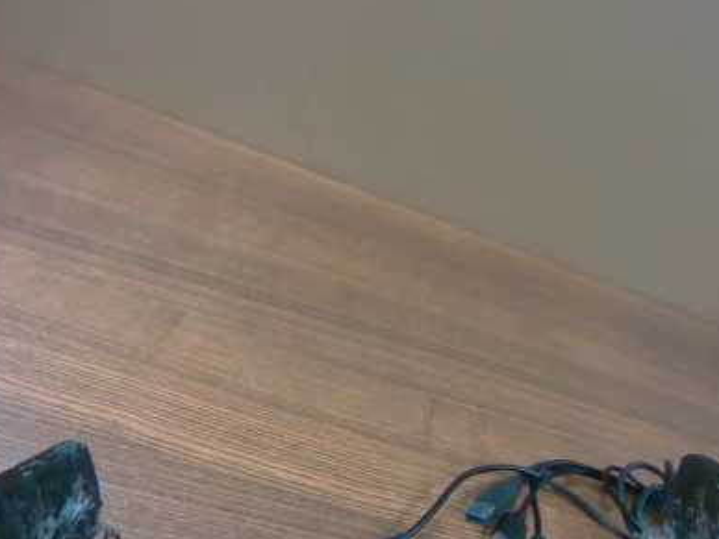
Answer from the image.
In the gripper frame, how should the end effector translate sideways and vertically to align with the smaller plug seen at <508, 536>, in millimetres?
61 mm right and 190 mm down
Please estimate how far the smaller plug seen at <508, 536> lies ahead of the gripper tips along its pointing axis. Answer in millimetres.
147 mm
